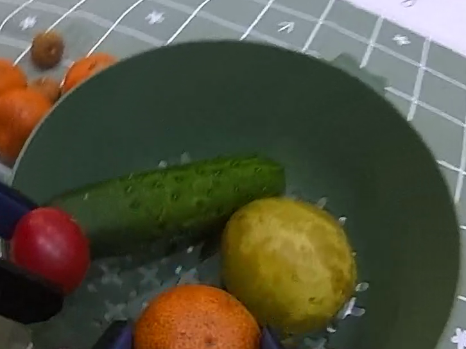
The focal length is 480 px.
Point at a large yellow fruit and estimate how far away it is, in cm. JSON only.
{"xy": [289, 261], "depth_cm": 20.5}
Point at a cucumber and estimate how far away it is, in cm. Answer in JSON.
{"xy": [185, 203], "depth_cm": 22.7}
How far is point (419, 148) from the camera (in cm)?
21.7
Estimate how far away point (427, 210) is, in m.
0.212
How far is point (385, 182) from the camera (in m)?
0.238
